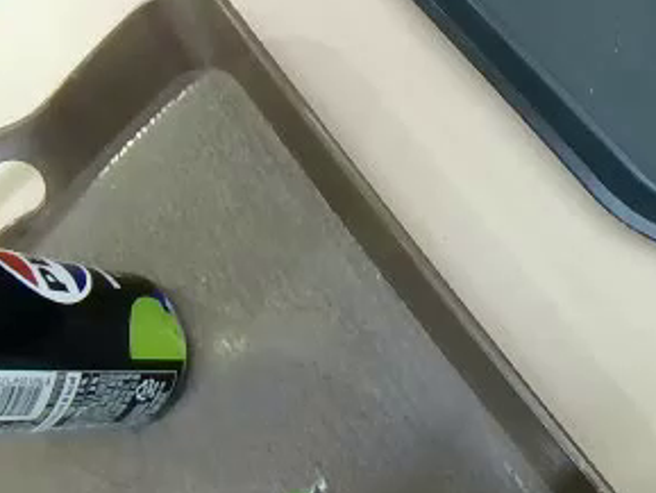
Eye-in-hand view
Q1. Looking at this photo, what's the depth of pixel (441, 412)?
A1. 24.6 centimeters

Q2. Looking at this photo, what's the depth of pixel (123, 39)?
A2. 28.6 centimeters

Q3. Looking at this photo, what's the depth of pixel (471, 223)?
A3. 25.4 centimeters

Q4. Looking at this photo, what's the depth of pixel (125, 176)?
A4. 30.0 centimeters

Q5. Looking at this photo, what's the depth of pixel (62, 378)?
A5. 21.8 centimeters

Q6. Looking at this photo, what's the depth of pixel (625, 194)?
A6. 23.4 centimeters

